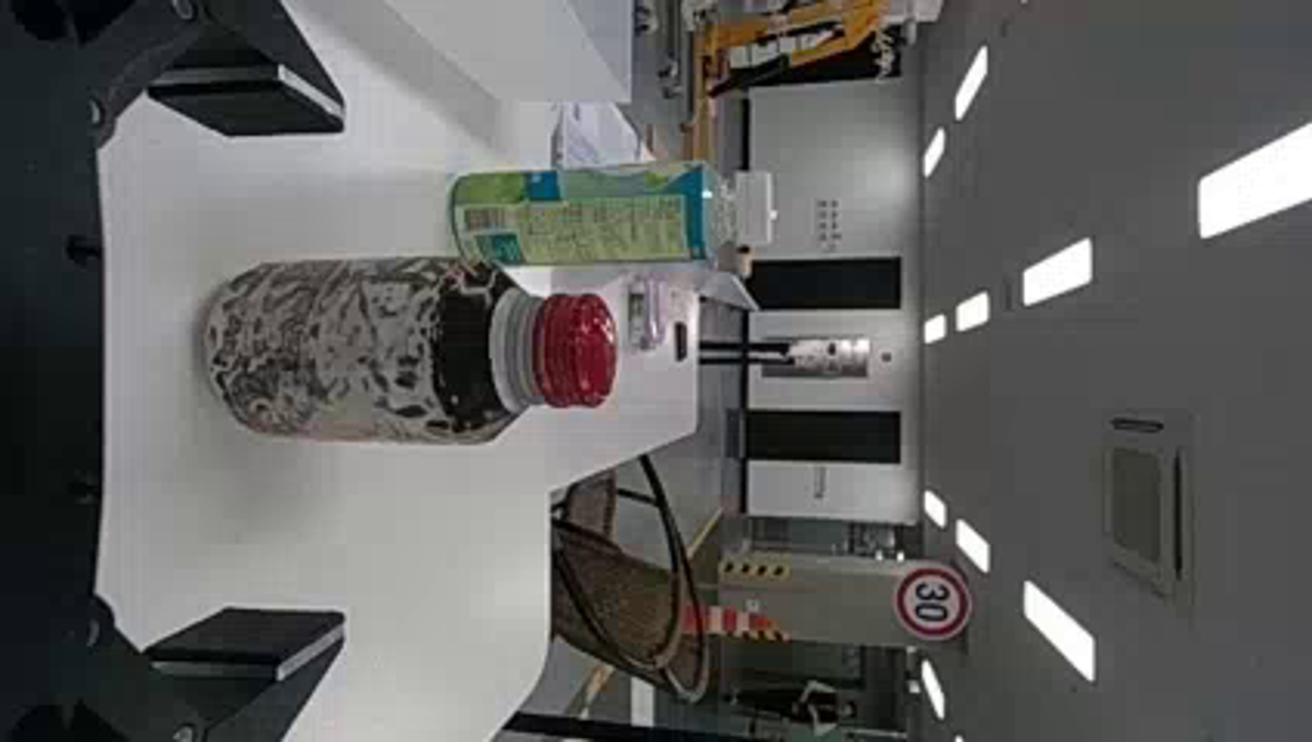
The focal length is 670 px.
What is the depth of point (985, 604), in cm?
544.7
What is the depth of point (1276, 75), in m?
2.50
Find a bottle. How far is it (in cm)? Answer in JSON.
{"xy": [363, 353], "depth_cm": 20.6}
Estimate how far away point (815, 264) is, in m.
8.55
